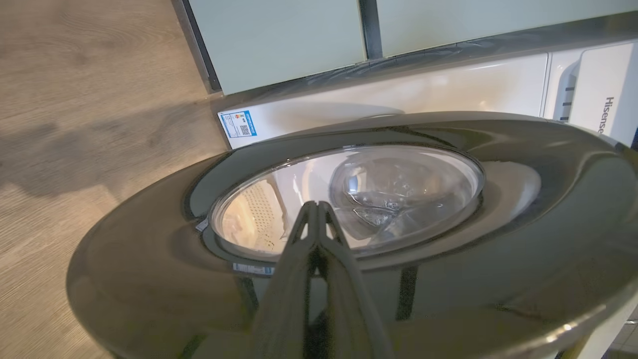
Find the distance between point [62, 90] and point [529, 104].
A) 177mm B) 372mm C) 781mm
C
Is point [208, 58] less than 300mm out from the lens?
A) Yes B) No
B
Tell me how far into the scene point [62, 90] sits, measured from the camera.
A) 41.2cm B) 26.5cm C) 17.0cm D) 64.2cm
A
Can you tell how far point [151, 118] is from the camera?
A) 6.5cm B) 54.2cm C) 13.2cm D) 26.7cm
B
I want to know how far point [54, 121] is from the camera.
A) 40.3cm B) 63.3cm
A
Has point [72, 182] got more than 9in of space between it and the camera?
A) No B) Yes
B
